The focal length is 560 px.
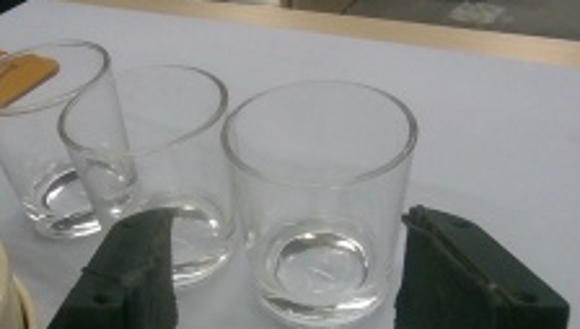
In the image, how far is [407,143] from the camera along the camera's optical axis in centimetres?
21.4

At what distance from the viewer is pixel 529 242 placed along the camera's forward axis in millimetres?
282

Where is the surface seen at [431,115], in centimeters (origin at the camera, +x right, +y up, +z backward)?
(9.0, 3.1, -37.6)

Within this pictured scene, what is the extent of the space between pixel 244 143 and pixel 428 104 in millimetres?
187

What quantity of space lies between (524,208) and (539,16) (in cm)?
204.9

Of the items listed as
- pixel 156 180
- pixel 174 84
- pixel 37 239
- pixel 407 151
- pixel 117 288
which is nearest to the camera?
pixel 117 288

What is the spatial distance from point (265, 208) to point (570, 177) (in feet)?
0.649

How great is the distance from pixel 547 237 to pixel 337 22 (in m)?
0.337

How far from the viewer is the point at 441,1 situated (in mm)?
2298

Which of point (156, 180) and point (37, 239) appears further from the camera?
point (37, 239)

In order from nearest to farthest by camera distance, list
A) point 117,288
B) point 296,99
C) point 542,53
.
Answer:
point 117,288 < point 296,99 < point 542,53

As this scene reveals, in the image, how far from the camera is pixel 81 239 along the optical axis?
29.6 centimetres

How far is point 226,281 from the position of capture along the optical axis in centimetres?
26.8

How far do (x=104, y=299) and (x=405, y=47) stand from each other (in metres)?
0.416

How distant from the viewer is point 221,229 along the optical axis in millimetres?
258

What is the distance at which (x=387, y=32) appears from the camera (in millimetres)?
535

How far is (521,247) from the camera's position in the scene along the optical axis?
279 mm

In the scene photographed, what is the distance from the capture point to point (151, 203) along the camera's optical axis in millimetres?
229

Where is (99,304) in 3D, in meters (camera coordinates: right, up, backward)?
(-0.025, -0.018, -0.069)

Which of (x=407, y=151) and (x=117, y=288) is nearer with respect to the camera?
(x=117, y=288)

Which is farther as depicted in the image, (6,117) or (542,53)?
(542,53)

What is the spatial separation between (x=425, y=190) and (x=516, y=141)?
7.3cm

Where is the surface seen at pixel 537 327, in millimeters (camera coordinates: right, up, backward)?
(30, -20, -69)
